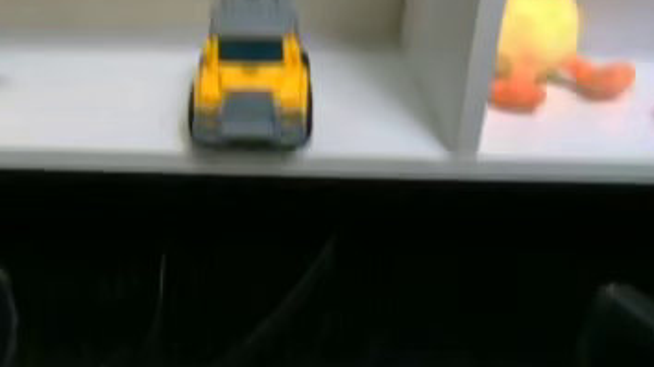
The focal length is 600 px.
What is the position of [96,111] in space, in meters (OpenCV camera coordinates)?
(-0.135, -0.042, 0.338)

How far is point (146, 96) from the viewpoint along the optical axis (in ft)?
1.173

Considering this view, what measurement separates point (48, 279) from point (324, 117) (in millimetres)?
193

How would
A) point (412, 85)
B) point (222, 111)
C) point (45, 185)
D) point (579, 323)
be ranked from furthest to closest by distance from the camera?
point (45, 185)
point (412, 85)
point (579, 323)
point (222, 111)

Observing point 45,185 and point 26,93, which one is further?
point 45,185

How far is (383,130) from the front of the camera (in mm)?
337

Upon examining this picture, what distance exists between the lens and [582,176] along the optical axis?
1.053 feet

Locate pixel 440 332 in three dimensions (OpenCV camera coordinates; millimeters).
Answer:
(60, 80, 340)

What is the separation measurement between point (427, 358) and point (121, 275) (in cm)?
18.3

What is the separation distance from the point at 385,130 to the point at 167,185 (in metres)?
0.187

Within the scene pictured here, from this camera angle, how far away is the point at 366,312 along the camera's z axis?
1.142 feet

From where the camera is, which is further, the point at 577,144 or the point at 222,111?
the point at 577,144

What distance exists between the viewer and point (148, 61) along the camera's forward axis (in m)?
0.403

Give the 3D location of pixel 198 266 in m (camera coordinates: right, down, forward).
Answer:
(-0.080, 0.051, 0.372)

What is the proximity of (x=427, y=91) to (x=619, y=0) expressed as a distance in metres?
0.168

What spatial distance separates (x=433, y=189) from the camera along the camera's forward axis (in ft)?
1.502

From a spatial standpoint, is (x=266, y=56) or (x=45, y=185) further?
(x=45, y=185)

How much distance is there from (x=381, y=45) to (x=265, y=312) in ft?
0.718

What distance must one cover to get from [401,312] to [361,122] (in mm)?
109

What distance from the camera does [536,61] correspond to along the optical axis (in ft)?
1.215

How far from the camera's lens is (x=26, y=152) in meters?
0.300

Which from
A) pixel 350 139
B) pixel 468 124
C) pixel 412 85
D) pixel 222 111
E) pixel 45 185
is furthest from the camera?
pixel 45 185

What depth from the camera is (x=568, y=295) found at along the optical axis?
37.1 cm
